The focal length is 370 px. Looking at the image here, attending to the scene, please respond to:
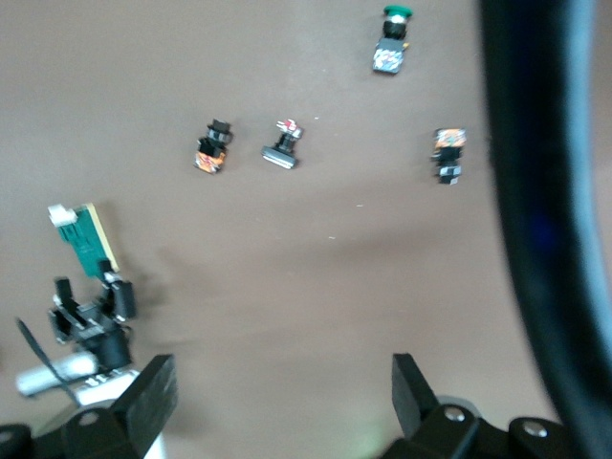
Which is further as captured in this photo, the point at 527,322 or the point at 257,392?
the point at 257,392

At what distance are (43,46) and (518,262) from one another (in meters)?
0.708

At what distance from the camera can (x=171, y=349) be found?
2.257ft

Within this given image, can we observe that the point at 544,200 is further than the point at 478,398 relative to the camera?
No

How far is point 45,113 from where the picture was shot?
59.0 cm

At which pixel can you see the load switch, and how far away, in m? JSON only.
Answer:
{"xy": [87, 239], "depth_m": 0.604}

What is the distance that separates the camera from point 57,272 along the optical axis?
0.672m

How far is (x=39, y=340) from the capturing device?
722mm

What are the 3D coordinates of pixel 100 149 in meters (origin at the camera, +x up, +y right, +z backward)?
(0.132, -0.337, -0.596)

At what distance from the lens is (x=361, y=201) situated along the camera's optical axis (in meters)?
0.566

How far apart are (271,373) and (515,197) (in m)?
0.619

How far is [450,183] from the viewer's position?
52.8 cm

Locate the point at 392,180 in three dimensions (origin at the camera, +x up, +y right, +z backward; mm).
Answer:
(76, 125, -551)

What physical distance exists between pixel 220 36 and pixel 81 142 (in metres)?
0.286

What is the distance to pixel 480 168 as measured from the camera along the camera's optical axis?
0.531 meters

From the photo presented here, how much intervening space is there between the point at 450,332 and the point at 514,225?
522 millimetres

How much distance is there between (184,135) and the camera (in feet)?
1.878

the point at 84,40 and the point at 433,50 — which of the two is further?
the point at 84,40
